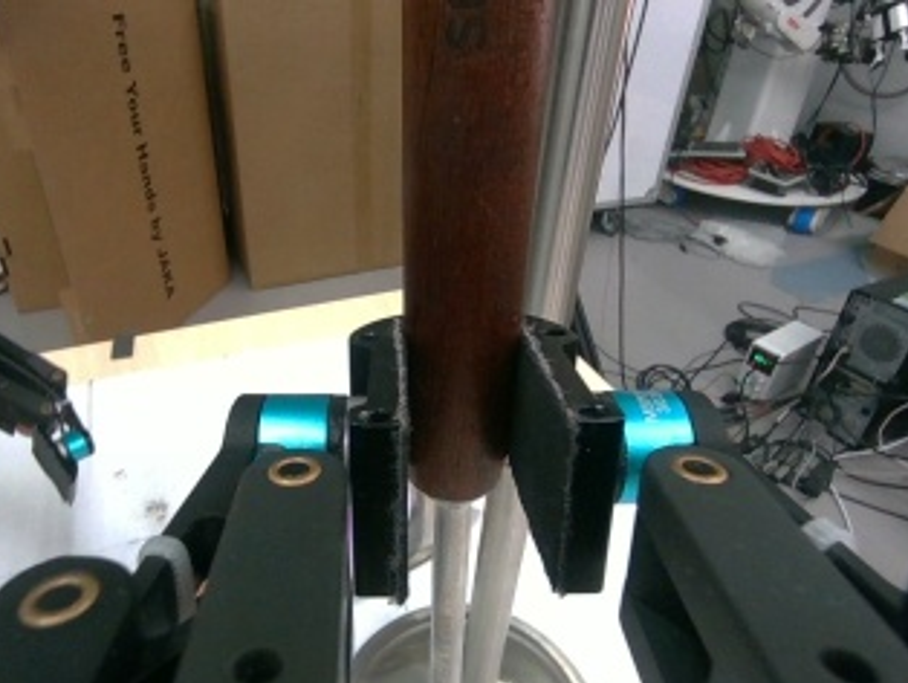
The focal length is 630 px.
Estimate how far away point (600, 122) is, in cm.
15.9
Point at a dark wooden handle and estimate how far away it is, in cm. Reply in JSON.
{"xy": [475, 41], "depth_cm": 7.6}
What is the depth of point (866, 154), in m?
2.77
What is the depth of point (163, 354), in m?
0.64
